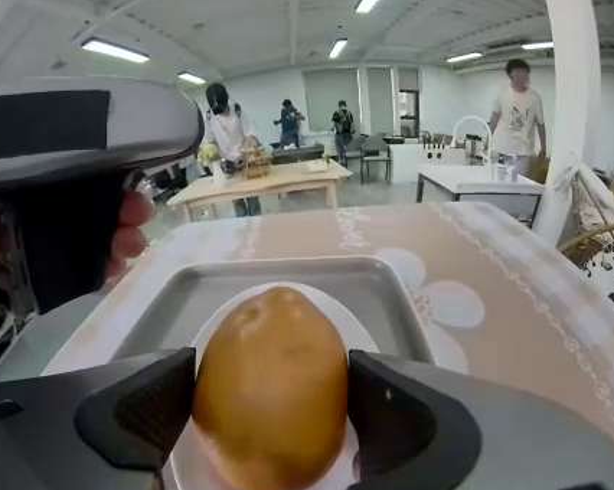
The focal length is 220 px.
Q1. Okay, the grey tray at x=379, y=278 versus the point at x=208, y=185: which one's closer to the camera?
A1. the grey tray at x=379, y=278

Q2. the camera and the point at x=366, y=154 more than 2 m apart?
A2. yes

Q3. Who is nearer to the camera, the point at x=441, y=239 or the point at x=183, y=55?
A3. the point at x=441, y=239

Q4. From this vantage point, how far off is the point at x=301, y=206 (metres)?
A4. 3.02 m

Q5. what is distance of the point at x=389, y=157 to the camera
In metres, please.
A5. 3.52 m

